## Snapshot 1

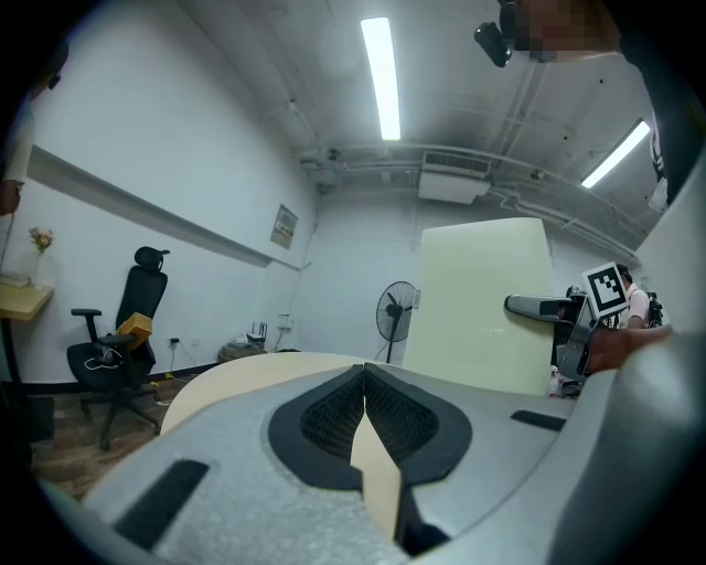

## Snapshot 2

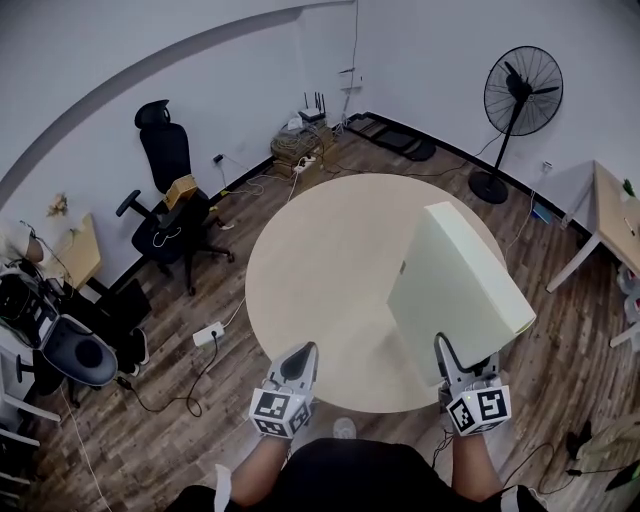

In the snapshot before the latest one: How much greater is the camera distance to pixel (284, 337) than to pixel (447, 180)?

2.1 ft

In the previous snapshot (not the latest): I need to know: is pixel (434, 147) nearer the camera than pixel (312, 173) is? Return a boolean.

true

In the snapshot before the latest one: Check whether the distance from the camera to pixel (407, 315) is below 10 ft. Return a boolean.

true

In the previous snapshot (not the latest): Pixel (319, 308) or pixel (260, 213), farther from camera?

pixel (319, 308)

